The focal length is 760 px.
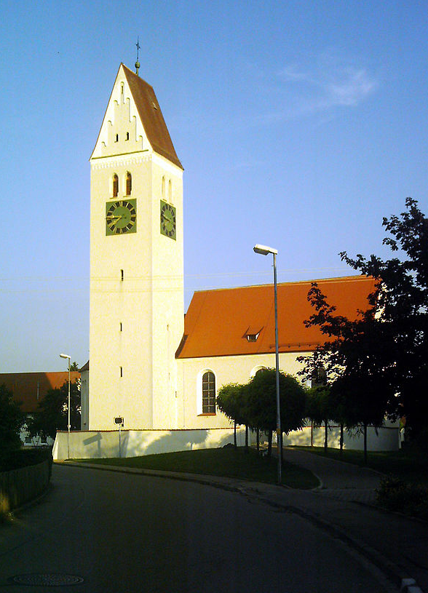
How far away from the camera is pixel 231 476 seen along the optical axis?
105 feet

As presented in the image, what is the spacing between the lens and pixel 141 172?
195 ft

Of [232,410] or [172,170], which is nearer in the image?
[232,410]

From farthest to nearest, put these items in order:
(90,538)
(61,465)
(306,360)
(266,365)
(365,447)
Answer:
(266,365)
(61,465)
(365,447)
(306,360)
(90,538)

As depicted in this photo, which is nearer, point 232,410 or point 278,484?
point 278,484

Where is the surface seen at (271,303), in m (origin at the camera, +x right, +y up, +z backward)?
(4.76, -0.54, -62.37)

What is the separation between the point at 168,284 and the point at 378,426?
3288 centimetres

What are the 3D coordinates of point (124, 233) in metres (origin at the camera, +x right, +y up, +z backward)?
(-7.00, 4.88, -58.92)

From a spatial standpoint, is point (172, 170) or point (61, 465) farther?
point (172, 170)

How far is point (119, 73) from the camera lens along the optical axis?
6333 centimetres

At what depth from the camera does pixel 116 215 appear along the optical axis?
59619 millimetres

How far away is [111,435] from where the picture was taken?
52985mm

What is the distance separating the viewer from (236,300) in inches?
2530

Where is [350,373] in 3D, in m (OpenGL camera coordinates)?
(4.17, -2.36, -23.20)

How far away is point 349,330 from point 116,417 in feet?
118

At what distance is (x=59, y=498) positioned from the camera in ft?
75.8

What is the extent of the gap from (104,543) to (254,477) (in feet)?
59.5

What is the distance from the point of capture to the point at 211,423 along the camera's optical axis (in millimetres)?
57911

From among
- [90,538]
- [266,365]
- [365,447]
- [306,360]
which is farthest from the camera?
[266,365]

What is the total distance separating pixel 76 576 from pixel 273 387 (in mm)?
25225

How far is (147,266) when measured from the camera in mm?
57586

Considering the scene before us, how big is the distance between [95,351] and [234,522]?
144ft

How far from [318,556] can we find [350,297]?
48915 millimetres
